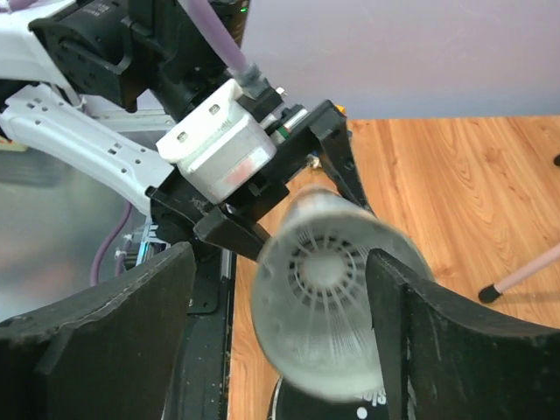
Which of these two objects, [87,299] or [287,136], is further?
[287,136]

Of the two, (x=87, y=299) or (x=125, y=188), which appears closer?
(x=87, y=299)

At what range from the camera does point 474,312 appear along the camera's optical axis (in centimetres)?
7.8

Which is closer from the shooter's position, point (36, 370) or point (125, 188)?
point (36, 370)

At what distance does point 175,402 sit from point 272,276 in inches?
14.09

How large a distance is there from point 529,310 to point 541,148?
325mm

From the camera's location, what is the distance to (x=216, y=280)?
0.50 m

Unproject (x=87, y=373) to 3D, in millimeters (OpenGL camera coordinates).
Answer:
(-39, -33, -77)

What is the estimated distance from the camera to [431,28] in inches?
23.53

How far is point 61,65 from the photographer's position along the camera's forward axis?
0.954 feet

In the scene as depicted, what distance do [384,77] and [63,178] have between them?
0.58 m

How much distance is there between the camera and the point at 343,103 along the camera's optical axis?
71.1 cm

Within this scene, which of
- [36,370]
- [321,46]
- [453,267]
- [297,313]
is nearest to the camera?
[36,370]

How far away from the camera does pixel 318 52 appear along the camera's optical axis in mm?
631

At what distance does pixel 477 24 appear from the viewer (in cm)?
59.1

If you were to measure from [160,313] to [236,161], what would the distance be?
0.08 m

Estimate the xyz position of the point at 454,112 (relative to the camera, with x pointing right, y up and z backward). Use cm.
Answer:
(34.6, 19.3, -72.7)

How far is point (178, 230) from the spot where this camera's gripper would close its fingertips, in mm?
291

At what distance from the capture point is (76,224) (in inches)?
22.56

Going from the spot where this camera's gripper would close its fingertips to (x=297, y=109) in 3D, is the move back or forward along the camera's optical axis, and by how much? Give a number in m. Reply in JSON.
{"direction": "forward", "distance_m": 0.080}

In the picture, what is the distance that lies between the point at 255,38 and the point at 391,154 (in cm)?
29.9

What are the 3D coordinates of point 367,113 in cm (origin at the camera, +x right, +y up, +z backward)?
(17.3, 18.9, -72.6)

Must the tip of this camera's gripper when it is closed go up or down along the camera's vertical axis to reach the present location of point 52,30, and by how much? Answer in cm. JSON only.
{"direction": "up", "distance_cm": 14.5}

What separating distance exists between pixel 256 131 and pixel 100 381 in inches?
4.65

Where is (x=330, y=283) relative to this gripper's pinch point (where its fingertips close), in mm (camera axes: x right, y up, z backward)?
(22, -14, -8)

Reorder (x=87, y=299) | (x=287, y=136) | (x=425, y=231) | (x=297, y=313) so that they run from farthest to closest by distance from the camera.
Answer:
(x=425, y=231), (x=287, y=136), (x=297, y=313), (x=87, y=299)

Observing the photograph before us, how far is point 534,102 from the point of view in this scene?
709 mm
